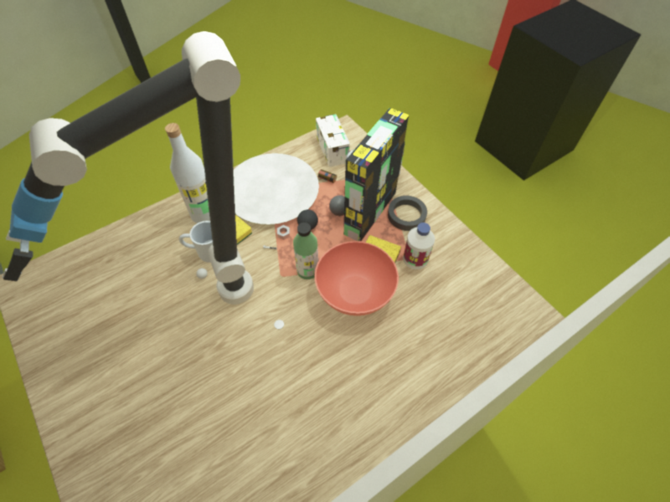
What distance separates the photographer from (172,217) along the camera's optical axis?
1246 millimetres

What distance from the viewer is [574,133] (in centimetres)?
248.1

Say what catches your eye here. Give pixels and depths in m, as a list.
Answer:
- bottle [306,252]: 1.034 m
- ball [337,205]: 1.206 m
- bowl [356,278]: 1.134 m

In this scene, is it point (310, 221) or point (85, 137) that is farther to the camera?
point (310, 221)

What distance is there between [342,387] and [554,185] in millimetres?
2066

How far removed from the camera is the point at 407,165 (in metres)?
2.615

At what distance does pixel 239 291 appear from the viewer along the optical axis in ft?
3.535

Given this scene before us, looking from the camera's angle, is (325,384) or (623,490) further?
(623,490)

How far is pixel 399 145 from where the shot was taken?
111.0 centimetres

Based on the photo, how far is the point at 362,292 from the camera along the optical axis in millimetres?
1111

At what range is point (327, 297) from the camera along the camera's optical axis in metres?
1.078

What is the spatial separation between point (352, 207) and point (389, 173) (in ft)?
0.462

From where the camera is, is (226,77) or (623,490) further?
(623,490)

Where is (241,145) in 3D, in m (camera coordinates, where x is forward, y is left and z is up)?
(2.703, 0.555, 0.625)

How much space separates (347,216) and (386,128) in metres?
0.233

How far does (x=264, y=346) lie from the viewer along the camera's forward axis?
3.402 feet

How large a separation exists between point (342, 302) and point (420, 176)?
5.363ft

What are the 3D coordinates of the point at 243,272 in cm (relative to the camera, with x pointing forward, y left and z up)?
(101.1, 20.4, -4.7)
